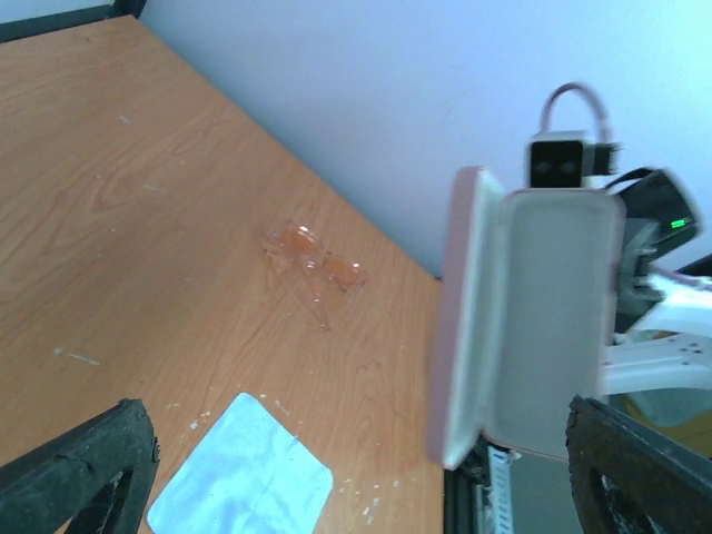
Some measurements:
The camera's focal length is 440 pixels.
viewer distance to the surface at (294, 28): 676 mm
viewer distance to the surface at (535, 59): 639 mm
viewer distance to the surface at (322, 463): 443 mm
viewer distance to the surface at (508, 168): 741 mm
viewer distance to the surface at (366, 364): 572 mm
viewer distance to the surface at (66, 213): 405 mm
